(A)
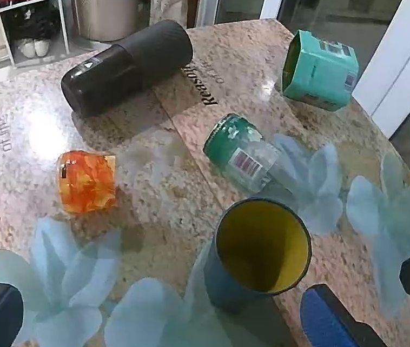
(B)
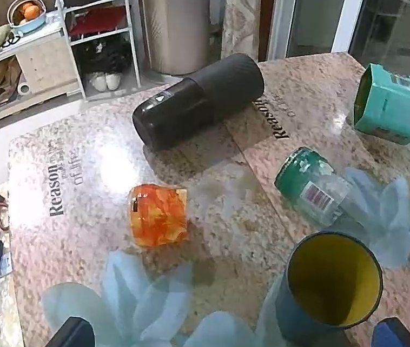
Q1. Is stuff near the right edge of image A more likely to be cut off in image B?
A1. yes

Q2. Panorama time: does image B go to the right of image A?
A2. no

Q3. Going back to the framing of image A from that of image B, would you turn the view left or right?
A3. right

